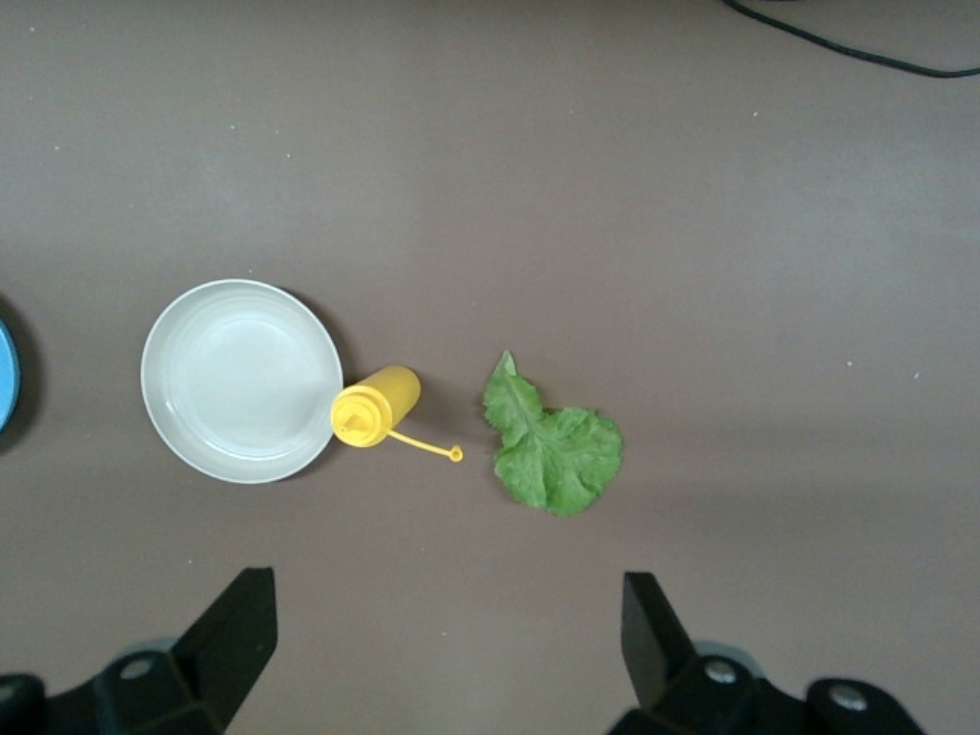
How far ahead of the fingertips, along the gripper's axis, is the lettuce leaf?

40.3 centimeters.

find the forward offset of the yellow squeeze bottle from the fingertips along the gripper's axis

27.5 centimeters.

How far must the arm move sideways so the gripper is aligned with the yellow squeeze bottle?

Left by 7.8 centimeters.

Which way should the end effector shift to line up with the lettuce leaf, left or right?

Right.

